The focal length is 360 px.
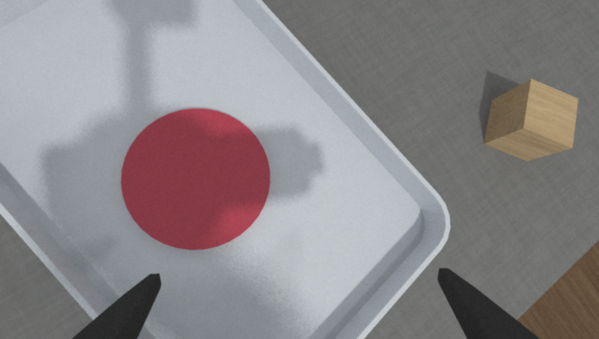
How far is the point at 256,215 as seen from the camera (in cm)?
22.6

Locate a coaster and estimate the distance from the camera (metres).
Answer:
(196, 179), 0.224 metres

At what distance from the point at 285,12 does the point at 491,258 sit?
0.767 feet

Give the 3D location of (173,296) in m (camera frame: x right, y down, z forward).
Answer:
(-0.074, 0.074, 0.212)

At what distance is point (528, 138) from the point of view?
25.0cm

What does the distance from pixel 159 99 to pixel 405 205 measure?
0.18 metres

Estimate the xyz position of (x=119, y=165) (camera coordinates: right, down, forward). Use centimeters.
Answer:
(-11.0, -0.2, 22.1)

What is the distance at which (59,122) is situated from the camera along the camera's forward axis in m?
0.22

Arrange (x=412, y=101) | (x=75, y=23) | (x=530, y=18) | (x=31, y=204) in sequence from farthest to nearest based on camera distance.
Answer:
(x=530, y=18) > (x=412, y=101) > (x=75, y=23) > (x=31, y=204)

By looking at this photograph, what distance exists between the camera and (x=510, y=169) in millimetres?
278

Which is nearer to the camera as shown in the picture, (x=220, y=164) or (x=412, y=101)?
(x=220, y=164)

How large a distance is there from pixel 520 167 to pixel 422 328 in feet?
0.48

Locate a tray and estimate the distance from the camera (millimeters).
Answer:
[249,70], 250 millimeters

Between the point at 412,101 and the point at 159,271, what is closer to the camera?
the point at 159,271

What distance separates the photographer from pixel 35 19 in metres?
0.23

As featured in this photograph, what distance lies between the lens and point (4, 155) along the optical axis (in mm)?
210

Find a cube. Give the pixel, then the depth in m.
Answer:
[532,121], 0.243 m

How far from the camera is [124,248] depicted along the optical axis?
21.2cm

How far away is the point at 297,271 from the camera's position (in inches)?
8.99

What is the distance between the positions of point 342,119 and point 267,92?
0.06 metres
